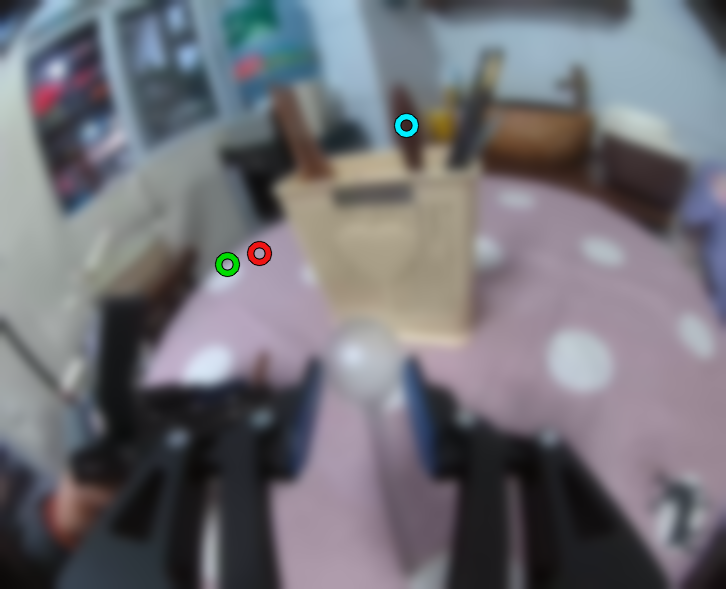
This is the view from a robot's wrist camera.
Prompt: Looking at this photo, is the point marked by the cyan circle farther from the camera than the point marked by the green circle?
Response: no

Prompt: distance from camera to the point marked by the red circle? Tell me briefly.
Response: Looks like 46.7 cm.

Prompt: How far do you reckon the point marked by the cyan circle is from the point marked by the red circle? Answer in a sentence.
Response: My estimate is 38.7 cm.

